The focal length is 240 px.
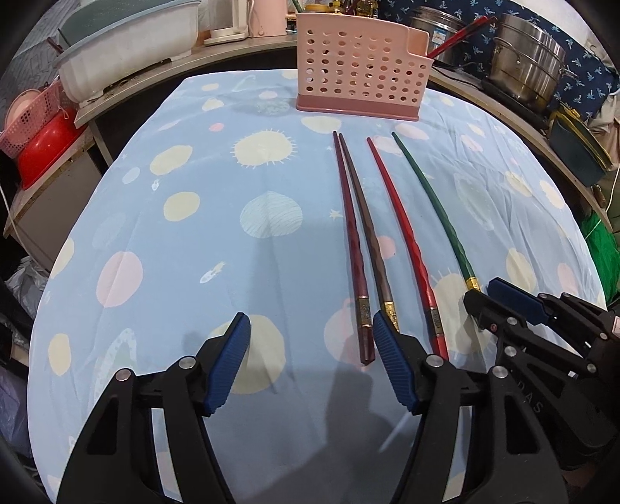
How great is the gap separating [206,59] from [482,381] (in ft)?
2.12

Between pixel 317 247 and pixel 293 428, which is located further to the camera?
pixel 317 247

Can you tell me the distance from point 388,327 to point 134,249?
18.6 cm

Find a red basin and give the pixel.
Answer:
(43,147)

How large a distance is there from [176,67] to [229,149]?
1.207ft

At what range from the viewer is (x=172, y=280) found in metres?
0.14

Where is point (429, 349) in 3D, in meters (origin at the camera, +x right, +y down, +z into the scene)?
(0.073, 0.060, 0.124)

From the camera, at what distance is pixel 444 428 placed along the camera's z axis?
0.140 ft

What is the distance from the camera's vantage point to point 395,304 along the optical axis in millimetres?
141

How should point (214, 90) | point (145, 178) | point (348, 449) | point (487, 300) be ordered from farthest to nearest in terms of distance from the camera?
point (214, 90) > point (145, 178) > point (487, 300) > point (348, 449)

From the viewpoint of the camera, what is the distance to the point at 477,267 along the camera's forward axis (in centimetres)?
15.8

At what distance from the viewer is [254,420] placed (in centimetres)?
9.8

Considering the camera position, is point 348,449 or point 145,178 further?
point 145,178

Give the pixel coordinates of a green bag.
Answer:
(602, 240)

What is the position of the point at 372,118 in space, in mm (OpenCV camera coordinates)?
(83, -179, 278)

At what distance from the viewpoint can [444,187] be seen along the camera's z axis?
20.8cm

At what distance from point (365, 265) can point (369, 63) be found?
26.0 cm

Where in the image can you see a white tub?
[128, 50]

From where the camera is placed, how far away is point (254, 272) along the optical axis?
0.15 m

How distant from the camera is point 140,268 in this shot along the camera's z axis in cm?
14.3

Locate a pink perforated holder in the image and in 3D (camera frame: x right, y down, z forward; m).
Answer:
(359, 67), at (0.062, -0.234, 0.232)
